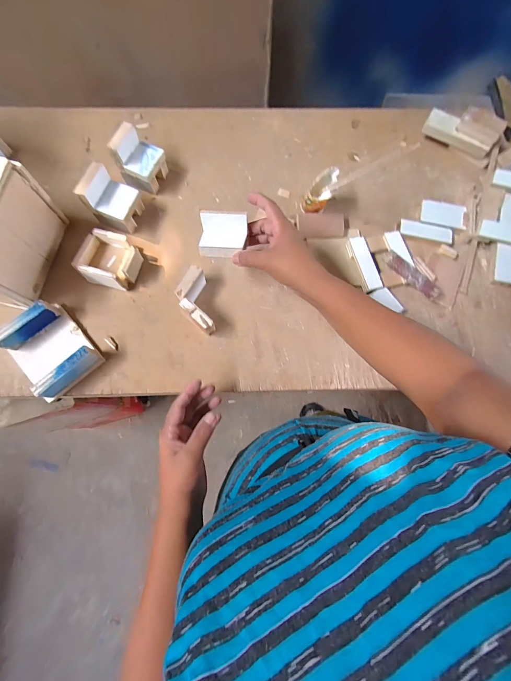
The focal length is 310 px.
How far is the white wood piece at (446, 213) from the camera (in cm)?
52.1
